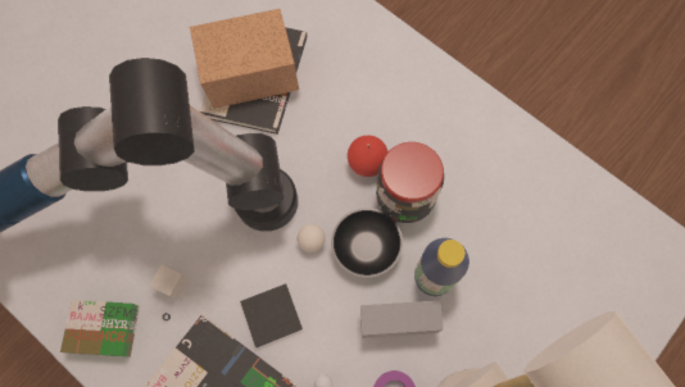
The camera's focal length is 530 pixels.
Prompt: Could you check if the bowl located at (x=367, y=242) is closer to the camera than 50 centimetres? Answer yes or no.
Response: no

Prompt: Give the depth of the point at (x=254, y=369) relative to the camera. (Unit: cm) Roughly is fine. Don't use digits.
Response: sixty-nine centimetres

Prompt: The jar located at (x=409, y=182) or the point at (x=657, y=383): which one is nearer the camera?
Response: the point at (x=657, y=383)

Prompt: From the camera, how far is the point at (x=254, y=228) (cm)? Roughly is fine. Don't use digits.
Response: seventy-six centimetres

Prompt: Report the depth value at the tile located at (x=271, y=315). (Unit: cm) Roughly is fine. Don't use digits.
Response: seventy-one centimetres

Prompt: I'm trying to figure out if the point at (x=314, y=23) or the point at (x=420, y=370) is closer to the camera. Which?
Response: the point at (x=420, y=370)

Prompt: Please report the distance between the lens and the point at (x=443, y=379). (Unit: cm) Roughly is fine. Don't use digits.
Response: sixty-eight centimetres

